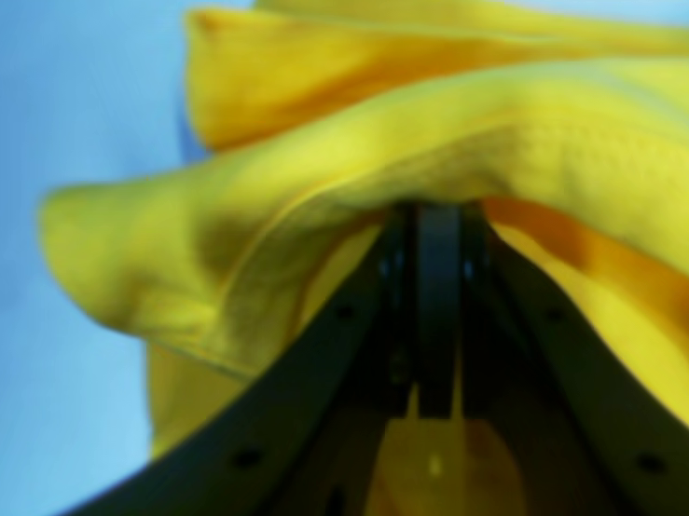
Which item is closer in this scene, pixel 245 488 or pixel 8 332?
pixel 245 488

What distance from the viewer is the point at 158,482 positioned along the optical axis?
0.190ft

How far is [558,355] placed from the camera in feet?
0.224

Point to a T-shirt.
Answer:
[686,222]

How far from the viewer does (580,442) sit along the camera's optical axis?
57 mm

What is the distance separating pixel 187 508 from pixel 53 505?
229mm

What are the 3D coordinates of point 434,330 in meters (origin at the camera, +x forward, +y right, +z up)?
(0.090, 0.016, -0.013)

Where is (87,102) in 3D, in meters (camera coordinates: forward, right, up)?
(0.225, -0.098, 0.060)

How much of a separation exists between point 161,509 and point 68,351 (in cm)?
20.3

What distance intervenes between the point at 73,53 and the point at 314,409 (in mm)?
214

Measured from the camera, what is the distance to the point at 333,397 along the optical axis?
6.8 centimetres

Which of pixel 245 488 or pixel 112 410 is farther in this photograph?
pixel 112 410

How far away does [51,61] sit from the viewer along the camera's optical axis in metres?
0.232

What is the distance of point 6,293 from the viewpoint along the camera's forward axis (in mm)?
248

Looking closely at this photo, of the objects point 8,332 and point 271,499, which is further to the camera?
point 8,332

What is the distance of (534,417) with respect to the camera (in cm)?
7.2

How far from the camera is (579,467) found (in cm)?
5.8

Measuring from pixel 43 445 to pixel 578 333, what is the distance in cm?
24.3
